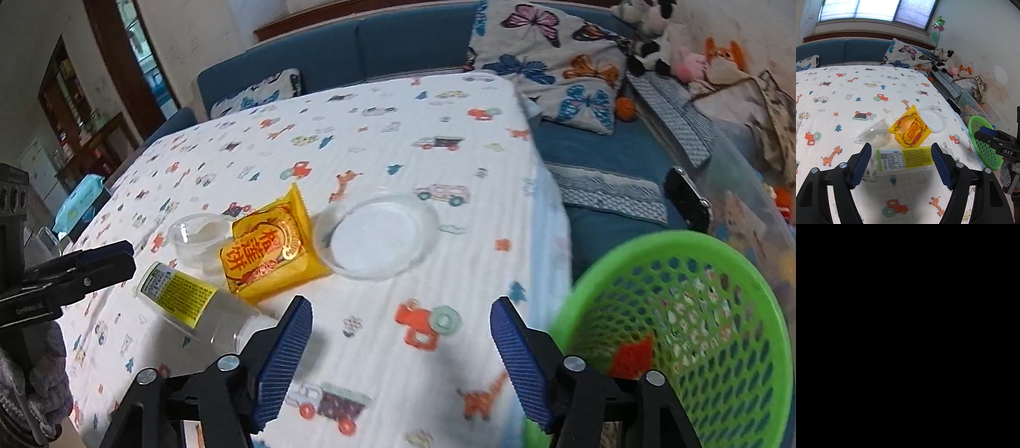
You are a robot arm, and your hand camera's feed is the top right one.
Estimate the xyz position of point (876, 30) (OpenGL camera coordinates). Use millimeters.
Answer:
(-485, 1366, -1315)

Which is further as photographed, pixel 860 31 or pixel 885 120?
pixel 860 31

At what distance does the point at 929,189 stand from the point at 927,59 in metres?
1.301

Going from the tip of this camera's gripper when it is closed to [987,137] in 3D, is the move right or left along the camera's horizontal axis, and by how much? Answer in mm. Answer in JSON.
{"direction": "right", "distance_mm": 173}

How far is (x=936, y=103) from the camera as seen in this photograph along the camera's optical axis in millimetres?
390

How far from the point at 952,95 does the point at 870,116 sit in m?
0.967

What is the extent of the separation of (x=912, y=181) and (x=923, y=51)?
1.415 meters

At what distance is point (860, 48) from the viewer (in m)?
0.910

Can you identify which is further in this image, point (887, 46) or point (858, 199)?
point (887, 46)

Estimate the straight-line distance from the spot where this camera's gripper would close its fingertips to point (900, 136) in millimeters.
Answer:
77

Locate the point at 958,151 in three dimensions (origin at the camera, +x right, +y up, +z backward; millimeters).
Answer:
(142, -107, -256)

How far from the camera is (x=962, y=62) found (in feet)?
3.631

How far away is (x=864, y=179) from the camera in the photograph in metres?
0.146

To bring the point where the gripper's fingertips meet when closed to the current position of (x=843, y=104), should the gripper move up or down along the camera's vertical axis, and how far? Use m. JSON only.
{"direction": "up", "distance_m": 0.063}

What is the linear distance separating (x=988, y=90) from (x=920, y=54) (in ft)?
2.806

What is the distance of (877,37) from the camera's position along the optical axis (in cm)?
112.3

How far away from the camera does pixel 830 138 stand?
171 millimetres

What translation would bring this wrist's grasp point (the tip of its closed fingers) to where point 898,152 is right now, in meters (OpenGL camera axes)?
(-0.004, -0.019, -0.023)

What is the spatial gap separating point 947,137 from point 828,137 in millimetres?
298

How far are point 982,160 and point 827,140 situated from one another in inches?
17.06

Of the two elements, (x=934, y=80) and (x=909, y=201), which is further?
(x=934, y=80)

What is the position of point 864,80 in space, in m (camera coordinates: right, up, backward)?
(-0.156, 0.116, -0.355)

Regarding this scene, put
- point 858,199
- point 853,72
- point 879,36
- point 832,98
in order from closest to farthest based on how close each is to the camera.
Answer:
1. point 858,199
2. point 832,98
3. point 853,72
4. point 879,36

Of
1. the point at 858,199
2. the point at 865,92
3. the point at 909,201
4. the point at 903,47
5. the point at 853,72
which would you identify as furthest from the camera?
the point at 903,47

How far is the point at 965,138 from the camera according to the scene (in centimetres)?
30.2

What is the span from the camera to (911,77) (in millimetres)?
493

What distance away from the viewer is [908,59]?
1.065 metres
